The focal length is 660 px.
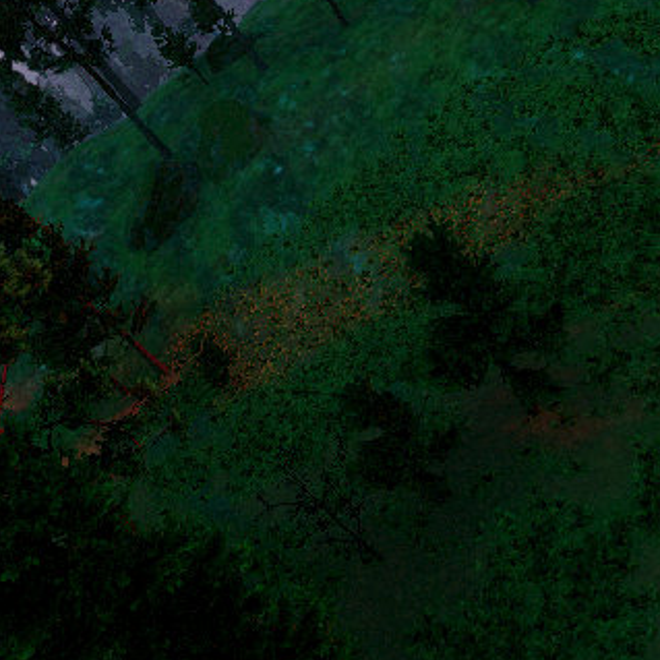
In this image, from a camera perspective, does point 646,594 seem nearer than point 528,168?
Yes

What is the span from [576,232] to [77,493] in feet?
79.2

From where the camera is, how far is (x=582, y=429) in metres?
23.1

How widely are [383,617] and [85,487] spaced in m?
13.3

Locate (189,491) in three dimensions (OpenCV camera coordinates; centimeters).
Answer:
(-640, 718, 3174)

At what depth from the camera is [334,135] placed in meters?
41.9

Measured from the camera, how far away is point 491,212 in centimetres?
3231

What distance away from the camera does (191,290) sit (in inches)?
1650

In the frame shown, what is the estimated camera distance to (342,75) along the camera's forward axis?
43873mm

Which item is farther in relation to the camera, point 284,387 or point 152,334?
point 152,334

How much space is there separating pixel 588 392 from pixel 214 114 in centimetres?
3233

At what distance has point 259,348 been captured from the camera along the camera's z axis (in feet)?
117

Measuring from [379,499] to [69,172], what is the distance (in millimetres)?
45331

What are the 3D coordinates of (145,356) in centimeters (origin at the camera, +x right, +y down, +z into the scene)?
(-1027, 127, 3788)

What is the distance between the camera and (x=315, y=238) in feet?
125

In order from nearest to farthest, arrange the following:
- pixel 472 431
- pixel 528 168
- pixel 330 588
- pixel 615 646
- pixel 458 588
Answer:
pixel 615 646, pixel 458 588, pixel 330 588, pixel 472 431, pixel 528 168

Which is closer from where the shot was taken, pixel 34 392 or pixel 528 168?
pixel 528 168

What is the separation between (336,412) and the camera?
101 feet

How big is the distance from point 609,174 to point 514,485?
50.7 ft

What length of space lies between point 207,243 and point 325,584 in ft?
81.6

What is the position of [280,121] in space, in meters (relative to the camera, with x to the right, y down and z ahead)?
(-3.38, -14.60, 44.40)

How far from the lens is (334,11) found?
4686cm

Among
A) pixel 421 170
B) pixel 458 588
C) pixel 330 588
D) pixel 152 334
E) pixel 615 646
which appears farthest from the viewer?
pixel 152 334
